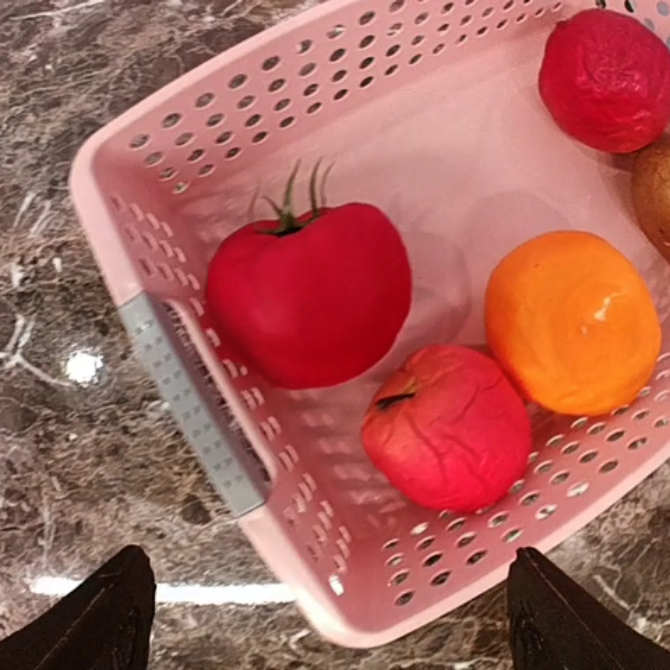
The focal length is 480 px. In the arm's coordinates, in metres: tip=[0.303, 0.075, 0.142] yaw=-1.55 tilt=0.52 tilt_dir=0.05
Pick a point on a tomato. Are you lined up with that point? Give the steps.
Tomato: pixel (309, 292)
Going straight down, the gripper lands at: (337, 464)
Offset right in the image ~ -0.008 m
Offset up in the image ~ 0.071 m
Image right, in the arm's axes = (cos(yaw), sin(yaw)) = (cos(-1.55), sin(-1.55)) = (0.021, -1.000)
Image up, in the arm's axes = (-sin(yaw), cos(yaw)) = (1.000, 0.021)
Move = offset right * image right + offset up * image up = -0.008 * (0.021, -1.000) + 0.071 * (1.000, 0.021) = (0.071, 0.009) m
Target = tip + move = (0.303, 0.075) + (0.071, 0.009) = (0.374, 0.084) m
Distance to move = sqrt(0.071**2 + 0.009**2) = 0.072 m
Lined up (within 0.02 m)? 0.072 >= 0.02, so no
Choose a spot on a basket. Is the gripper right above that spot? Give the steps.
Basket: pixel (408, 91)
Going straight down, the gripper lands at: (337, 464)
Offset right in the image ~ 0.040 m
Offset up in the image ~ 0.187 m
Image right, in the arm's axes = (cos(yaw), sin(yaw)) = (cos(-1.55), sin(-1.55)) = (0.021, -1.000)
Image up, in the arm's axes = (-sin(yaw), cos(yaw)) = (1.000, 0.021)
Move = offset right * image right + offset up * image up = 0.040 * (0.021, -1.000) + 0.187 * (1.000, 0.021) = (0.188, -0.036) m
Target = tip + move = (0.303, 0.075) + (0.188, -0.036) = (0.491, 0.039) m
Distance to move = sqrt(0.188**2 + (-0.036)**2) = 0.191 m
Lined up (within 0.02 m)? 0.191 >= 0.02, so no
